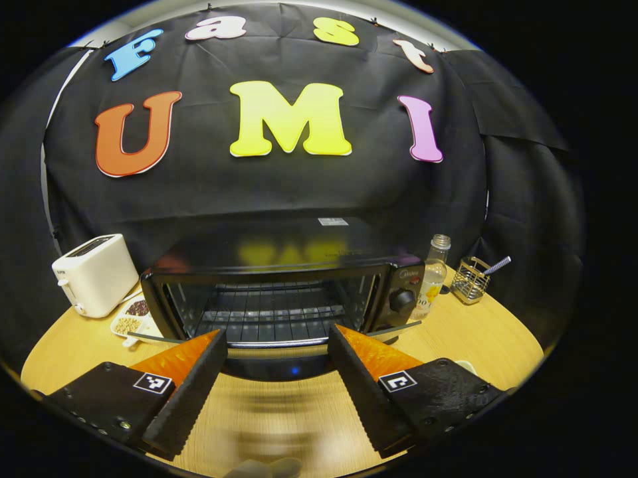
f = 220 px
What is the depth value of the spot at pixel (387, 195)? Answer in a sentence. The spot at pixel (387, 195) appears at a camera distance of 23.6 in.
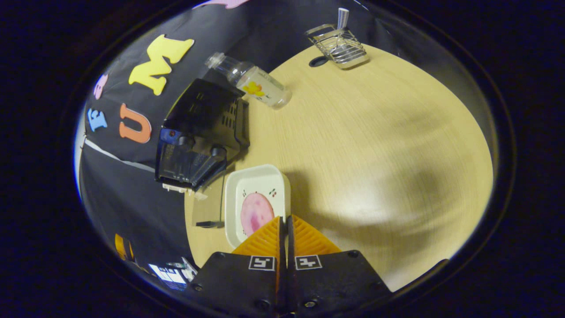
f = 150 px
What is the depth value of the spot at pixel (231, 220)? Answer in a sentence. The spot at pixel (231, 220) appears at a camera distance of 8.3 in.
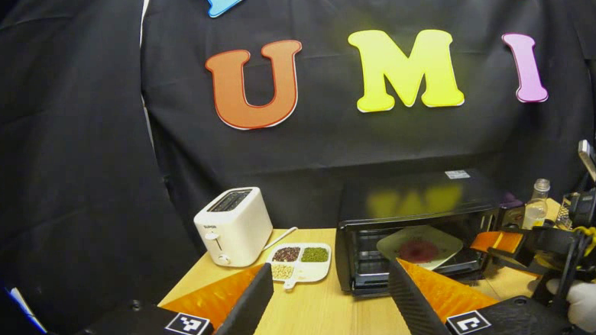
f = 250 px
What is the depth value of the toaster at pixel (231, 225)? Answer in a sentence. The toaster at pixel (231, 225) appears at a camera distance of 18.6 in.
